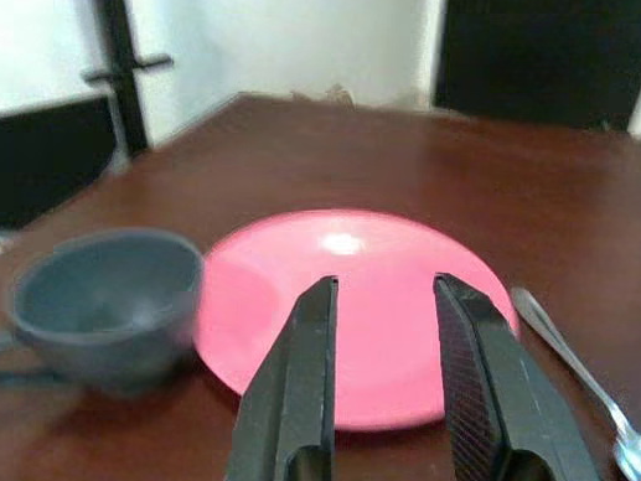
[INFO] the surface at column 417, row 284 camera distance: 37.6cm
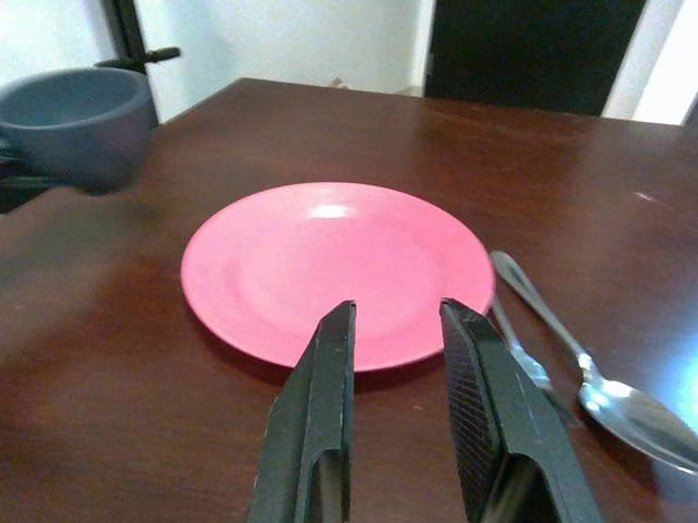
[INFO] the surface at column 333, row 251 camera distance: 35.6cm
